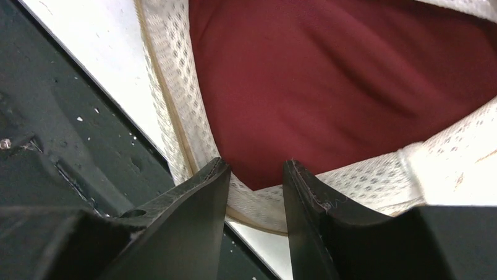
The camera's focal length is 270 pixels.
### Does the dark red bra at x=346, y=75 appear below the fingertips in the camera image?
no

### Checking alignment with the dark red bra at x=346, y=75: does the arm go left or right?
right

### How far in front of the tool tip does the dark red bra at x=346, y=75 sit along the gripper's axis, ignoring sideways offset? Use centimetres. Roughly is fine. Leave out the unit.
4

